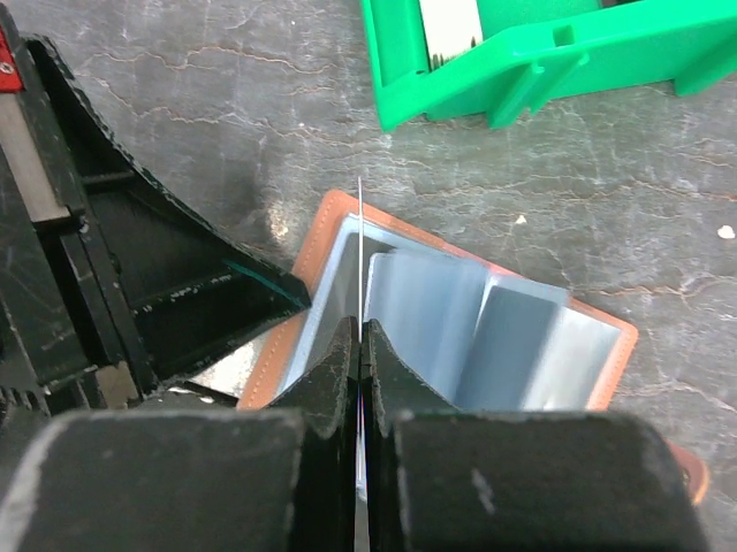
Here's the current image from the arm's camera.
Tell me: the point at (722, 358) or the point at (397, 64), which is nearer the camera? Should be the point at (397, 64).
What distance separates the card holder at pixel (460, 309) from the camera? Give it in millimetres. 196 mm from the camera.
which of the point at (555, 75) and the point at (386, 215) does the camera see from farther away The more distant is the point at (386, 215).
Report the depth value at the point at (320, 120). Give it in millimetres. 216 mm or so.
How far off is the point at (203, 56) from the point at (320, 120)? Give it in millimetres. About 65 mm apart.
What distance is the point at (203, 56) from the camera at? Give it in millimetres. Estimated at 217 mm.
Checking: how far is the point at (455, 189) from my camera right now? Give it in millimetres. It's about 215 mm away.
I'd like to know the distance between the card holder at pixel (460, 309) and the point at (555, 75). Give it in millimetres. I'd say 97 mm.
